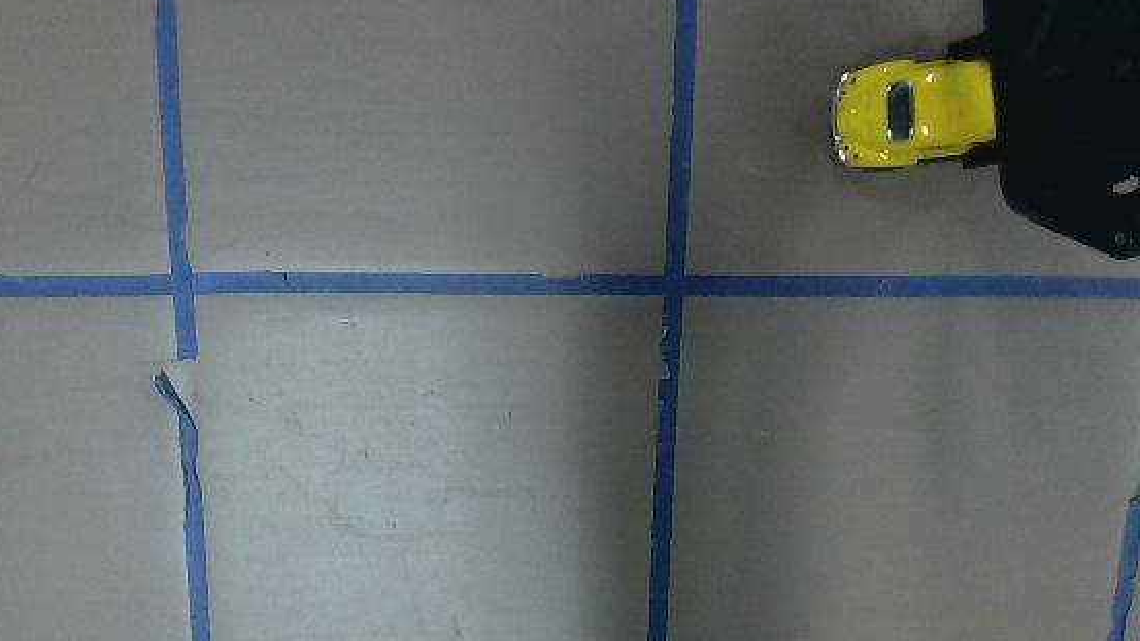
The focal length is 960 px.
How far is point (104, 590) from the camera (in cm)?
50.6
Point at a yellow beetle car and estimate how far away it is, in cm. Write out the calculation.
Position in the image: (903, 114)
Edges: (913, 62), (913, 163)
Apparent size = 163 - 62 = 101 px
Actual size ≈ 4.3 cm
Depth = focal length * actual size / apparent size = 960 * 4.3 / 101 = 40.9 cm
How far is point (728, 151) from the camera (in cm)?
45.5
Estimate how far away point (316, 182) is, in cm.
46.1
